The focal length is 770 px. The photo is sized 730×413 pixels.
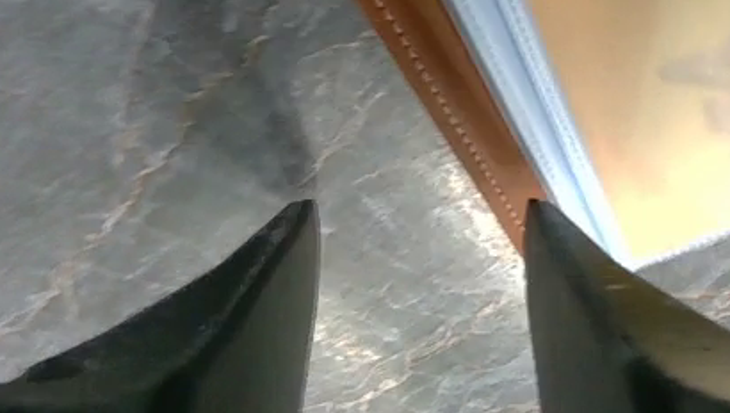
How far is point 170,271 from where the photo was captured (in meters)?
0.17

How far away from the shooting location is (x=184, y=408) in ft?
0.23

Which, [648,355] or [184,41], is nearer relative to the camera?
[648,355]

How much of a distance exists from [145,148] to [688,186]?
106 millimetres

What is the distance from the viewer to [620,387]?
3.07 inches

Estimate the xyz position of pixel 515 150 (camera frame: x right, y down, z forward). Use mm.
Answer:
(29, -11, 145)

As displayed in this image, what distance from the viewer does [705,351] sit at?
7.9 cm

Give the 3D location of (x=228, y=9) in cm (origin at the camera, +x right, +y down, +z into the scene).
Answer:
(-2.2, -3.2, 12.5)

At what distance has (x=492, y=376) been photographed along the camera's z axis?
0.21m

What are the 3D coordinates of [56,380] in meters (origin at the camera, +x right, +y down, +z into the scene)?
(-0.027, 0.015, 0.072)

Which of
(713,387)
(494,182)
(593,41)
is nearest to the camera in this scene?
(713,387)

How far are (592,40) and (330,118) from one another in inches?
1.95

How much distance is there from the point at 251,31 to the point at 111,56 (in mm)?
23

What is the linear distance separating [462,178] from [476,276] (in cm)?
3.2

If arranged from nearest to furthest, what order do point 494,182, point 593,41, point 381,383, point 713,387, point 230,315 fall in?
point 713,387 < point 230,315 < point 593,41 < point 494,182 < point 381,383

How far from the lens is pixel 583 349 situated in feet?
0.32

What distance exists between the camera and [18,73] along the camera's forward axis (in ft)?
0.43

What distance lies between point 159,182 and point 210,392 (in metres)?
0.08

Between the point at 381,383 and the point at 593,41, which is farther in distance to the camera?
the point at 381,383

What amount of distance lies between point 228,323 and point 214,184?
0.210ft

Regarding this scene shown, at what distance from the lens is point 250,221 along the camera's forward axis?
160mm

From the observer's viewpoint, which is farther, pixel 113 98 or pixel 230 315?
pixel 113 98

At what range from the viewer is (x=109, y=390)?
0.07 metres
